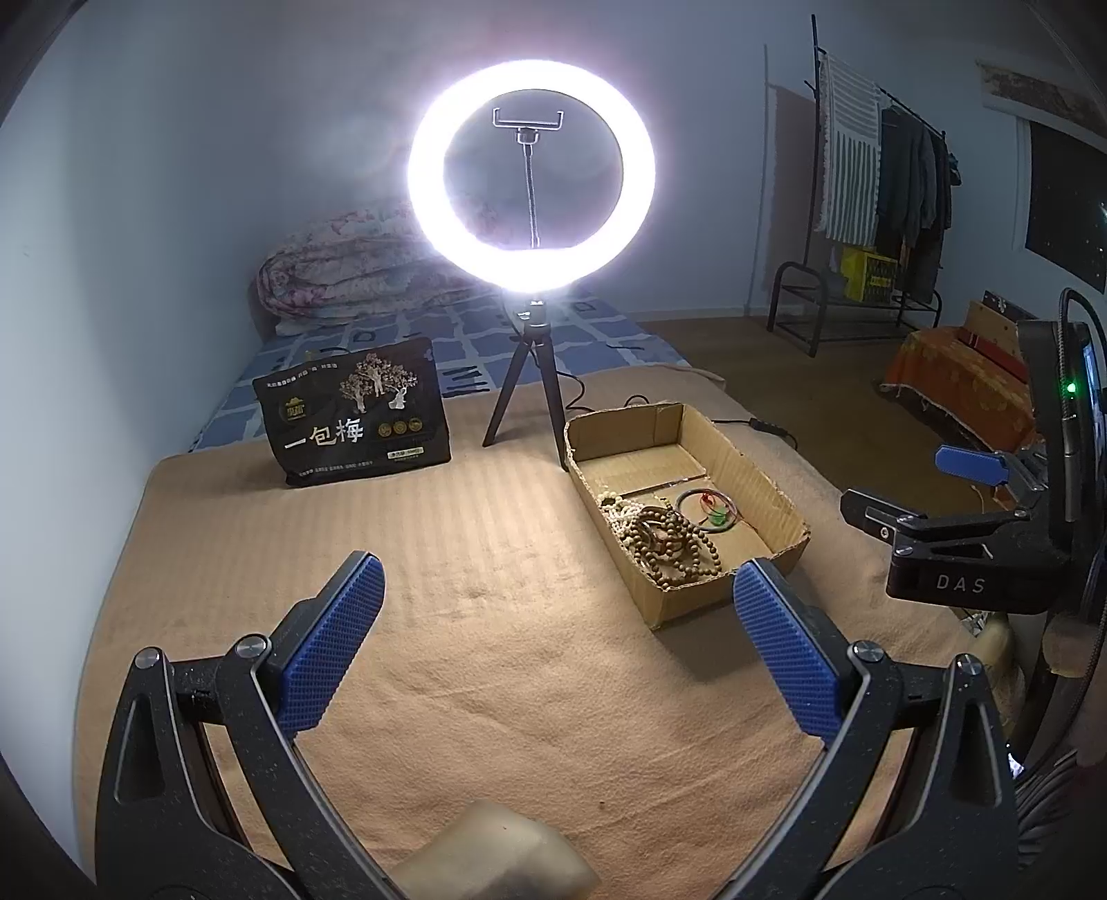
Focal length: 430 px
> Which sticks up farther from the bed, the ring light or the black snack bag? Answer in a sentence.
It's the ring light.
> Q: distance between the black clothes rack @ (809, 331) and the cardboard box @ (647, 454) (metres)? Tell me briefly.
Looks like 1.91 m.
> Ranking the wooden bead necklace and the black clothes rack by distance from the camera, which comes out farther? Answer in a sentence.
The black clothes rack is more distant.
